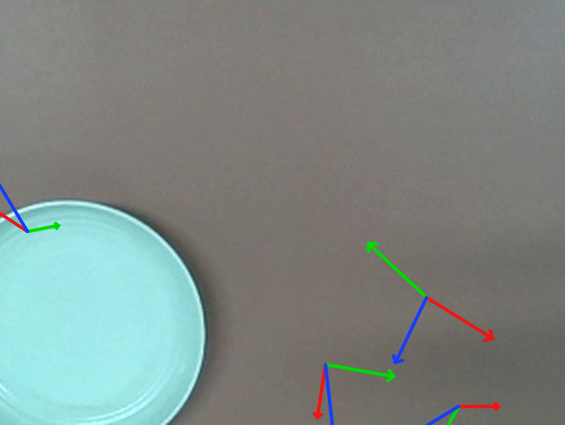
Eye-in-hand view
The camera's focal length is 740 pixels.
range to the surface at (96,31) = 20.7 in.
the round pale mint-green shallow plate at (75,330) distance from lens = 21.7 in.
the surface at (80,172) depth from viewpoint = 21.2 in.
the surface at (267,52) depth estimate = 21.2 in.
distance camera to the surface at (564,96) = 22.2 in.
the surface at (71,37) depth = 20.7 in.
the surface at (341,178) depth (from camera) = 21.9 in.
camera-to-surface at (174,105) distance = 21.2 in.
